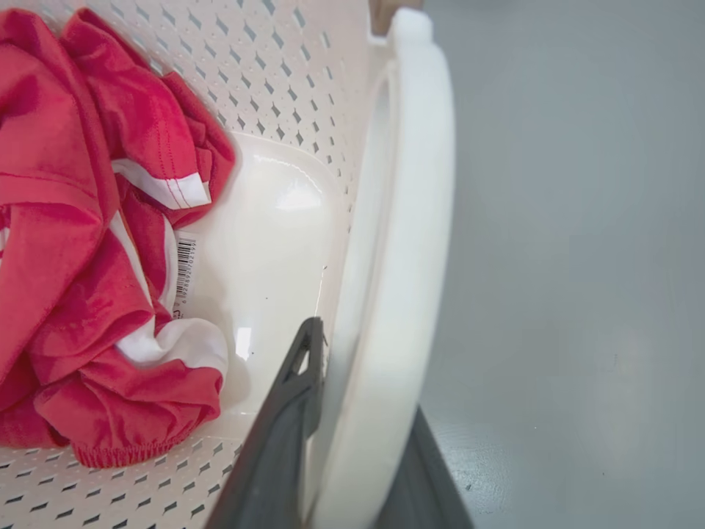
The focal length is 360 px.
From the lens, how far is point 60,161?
127 mm

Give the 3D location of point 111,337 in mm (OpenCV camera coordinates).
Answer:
(-97, 29, 138)

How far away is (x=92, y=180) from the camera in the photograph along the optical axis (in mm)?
136

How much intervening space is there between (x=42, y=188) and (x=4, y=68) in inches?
2.07

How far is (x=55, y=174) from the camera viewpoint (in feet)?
0.41

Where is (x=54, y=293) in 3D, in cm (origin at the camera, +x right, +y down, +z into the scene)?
(-11.0, 1.0, 12.5)

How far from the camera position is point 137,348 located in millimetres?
144

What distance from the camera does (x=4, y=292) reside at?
12.2 centimetres

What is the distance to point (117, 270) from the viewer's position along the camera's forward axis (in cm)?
14.2

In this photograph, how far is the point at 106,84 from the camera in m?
0.15

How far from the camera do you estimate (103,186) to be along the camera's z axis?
139 mm

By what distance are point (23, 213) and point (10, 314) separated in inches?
1.50

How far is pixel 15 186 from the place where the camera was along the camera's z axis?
4.67 inches

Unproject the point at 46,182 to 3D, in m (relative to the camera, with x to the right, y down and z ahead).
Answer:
(-0.108, -0.029, 0.122)

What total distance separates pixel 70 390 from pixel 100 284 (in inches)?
1.84
